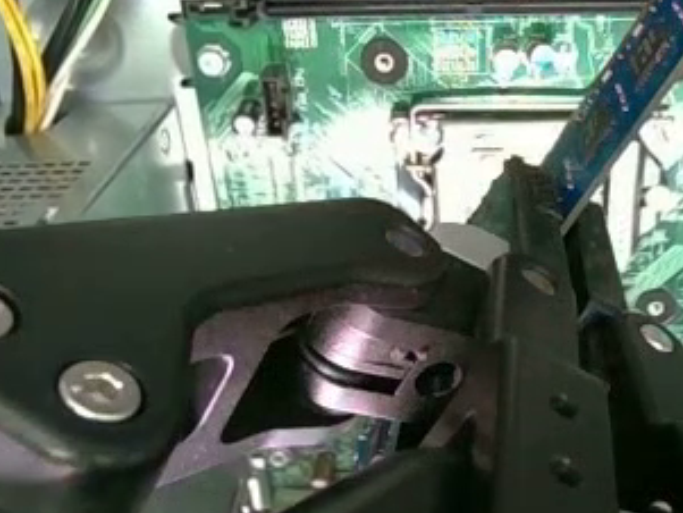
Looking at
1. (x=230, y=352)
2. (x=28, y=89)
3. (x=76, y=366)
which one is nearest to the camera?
(x=76, y=366)

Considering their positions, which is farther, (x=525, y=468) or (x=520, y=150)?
(x=520, y=150)

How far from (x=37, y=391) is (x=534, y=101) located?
0.587ft

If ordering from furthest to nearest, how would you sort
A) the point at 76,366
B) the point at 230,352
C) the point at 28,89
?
the point at 28,89 > the point at 230,352 > the point at 76,366

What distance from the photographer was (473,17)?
8.71 inches

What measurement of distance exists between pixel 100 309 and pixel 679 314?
8.25 inches

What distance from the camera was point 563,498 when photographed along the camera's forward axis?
0.08 meters

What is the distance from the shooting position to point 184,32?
23.6 centimetres

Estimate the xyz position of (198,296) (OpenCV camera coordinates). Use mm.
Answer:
(-14, 4, 93)

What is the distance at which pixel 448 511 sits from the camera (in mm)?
85

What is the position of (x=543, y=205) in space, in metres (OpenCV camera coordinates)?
(0.034, -0.009, 0.148)

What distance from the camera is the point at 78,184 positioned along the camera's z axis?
211 mm

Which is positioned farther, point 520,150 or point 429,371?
point 520,150

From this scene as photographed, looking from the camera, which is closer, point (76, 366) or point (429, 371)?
point (76, 366)

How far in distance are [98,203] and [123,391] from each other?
13.5 cm

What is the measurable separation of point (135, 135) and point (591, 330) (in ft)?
0.48

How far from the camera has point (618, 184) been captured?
23.4cm

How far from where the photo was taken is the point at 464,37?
22.5cm

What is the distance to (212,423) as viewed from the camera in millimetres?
105

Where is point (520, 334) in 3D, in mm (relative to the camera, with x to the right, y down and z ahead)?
(22, 10, 109)

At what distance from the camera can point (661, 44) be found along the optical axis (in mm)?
132

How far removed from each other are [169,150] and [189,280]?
163 millimetres

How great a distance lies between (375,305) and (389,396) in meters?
0.01
